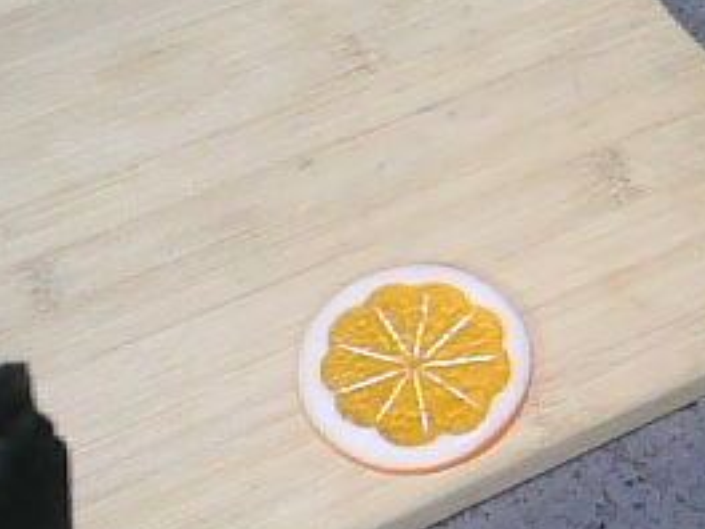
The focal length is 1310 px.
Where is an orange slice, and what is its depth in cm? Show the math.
Position in the image: (412, 364)
Edge pixels: (300, 368), (530, 368)
Size in pixels = 530 - 300 = 230 px
Real size ~ 5.7 cm
Distance from the camera = focal length * real size / size in pixels = 1310 * 5.7 / 230 = 32.5 cm
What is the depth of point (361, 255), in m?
0.350
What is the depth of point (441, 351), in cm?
32.8
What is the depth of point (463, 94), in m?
0.382
